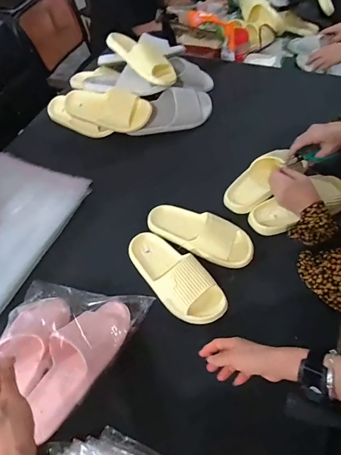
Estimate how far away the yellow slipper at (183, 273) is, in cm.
68.9
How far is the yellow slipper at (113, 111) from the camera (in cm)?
96.1
